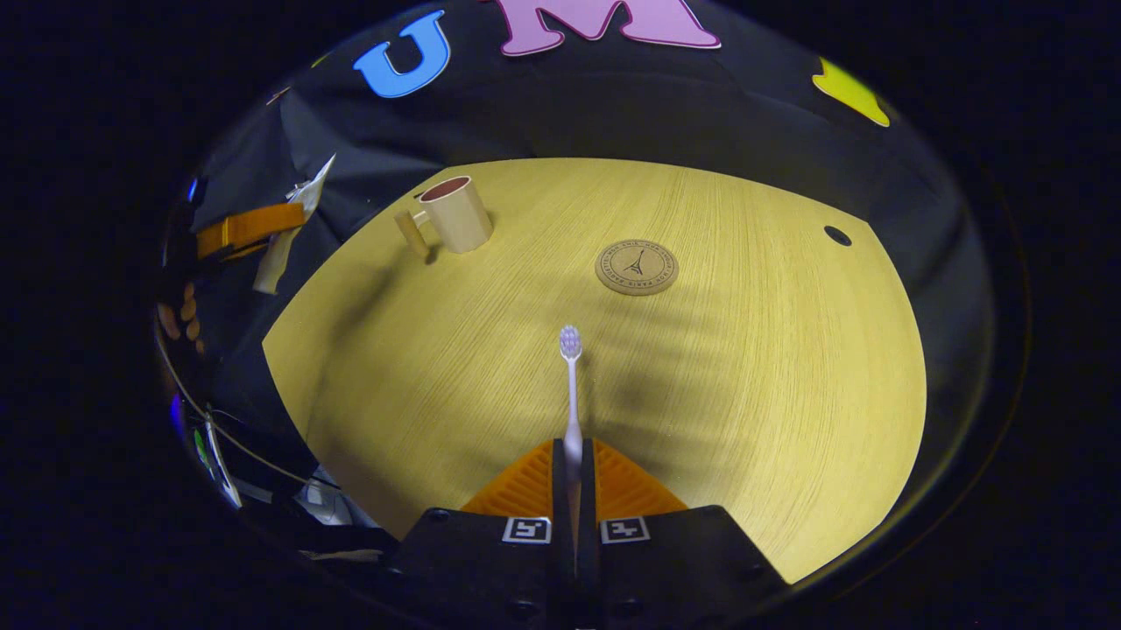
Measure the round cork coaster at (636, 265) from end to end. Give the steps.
Actual size ≈ 9.4 cm
Edge pixels: (595, 267), (678, 267)
Size in pixels = 678 - 595 = 83 px
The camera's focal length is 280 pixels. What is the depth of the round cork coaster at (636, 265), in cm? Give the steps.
Depth = focal length × actual size / size in pixels = 280 × 9.4 / 83 = 31.7 cm
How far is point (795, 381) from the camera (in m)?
0.187
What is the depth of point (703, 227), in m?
0.328
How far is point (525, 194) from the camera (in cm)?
45.6
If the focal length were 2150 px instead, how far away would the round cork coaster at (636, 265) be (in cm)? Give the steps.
Depth = focal length × actual size / size in pixels = 2150 × 9.4 / 83 = 243.5 cm
